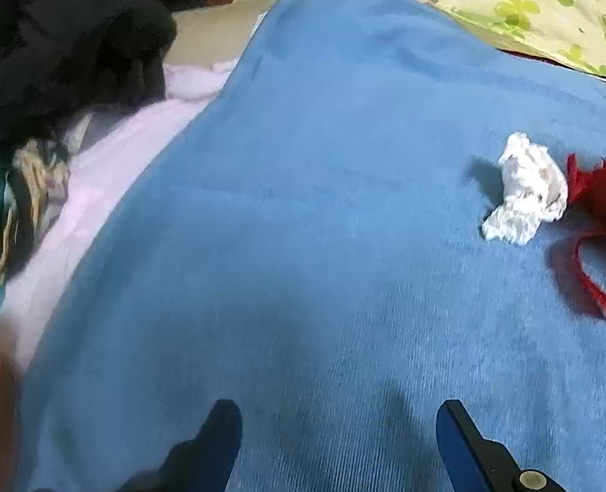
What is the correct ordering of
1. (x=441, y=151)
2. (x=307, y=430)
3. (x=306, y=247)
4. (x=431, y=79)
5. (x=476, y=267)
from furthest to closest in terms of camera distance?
(x=431, y=79), (x=441, y=151), (x=306, y=247), (x=476, y=267), (x=307, y=430)

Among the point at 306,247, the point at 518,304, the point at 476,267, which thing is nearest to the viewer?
the point at 518,304

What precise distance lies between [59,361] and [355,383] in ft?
0.582

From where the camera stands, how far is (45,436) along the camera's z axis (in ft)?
0.514

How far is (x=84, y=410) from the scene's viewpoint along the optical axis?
16.6 cm

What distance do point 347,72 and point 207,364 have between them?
0.369m

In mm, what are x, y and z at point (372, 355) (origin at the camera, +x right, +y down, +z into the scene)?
(32, 50, 167)

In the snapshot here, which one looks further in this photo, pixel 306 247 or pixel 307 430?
pixel 306 247

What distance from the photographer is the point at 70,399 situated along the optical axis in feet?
0.562

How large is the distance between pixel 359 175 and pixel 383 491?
0.664 feet

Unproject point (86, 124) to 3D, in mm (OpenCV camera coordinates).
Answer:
(-279, -168, 413)

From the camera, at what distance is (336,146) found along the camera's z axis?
0.960 ft

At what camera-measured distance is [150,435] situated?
0.154 metres

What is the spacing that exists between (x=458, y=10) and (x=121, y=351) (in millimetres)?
751

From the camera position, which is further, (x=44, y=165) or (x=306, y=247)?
(x=44, y=165)

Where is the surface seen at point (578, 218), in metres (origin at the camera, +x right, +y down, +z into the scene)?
(0.191, -0.028, 0.213)

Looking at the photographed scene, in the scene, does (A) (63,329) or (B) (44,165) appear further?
(B) (44,165)

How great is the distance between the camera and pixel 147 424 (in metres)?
0.158

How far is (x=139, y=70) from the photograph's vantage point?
1.465ft

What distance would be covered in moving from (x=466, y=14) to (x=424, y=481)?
751mm

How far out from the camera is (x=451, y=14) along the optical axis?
1.687 feet

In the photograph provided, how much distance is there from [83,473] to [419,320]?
19.2cm

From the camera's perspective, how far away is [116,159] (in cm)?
36.6
